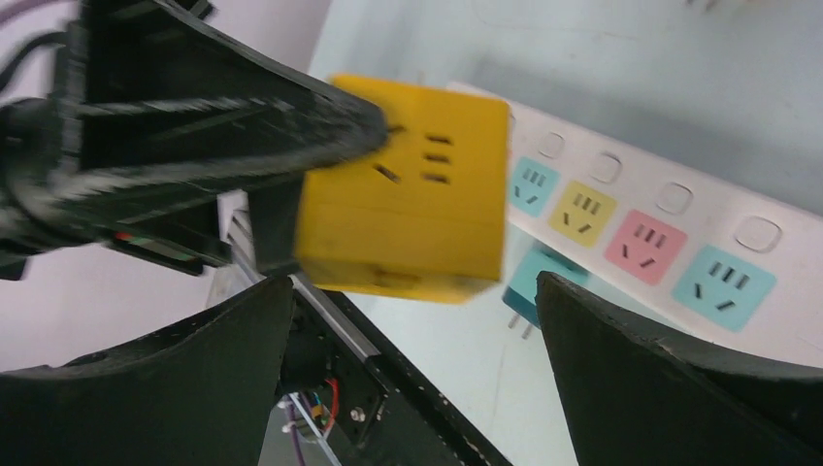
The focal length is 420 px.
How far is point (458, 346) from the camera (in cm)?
35.4
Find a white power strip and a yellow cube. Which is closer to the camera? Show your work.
White power strip: pixel (707, 249), depth ≈ 21.7 cm
Yellow cube: pixel (401, 220), depth ≈ 11.5 cm
Comparison: 11.5 < 21.7
Closer to the camera: yellow cube
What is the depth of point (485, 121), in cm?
12.5
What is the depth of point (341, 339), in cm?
44.7
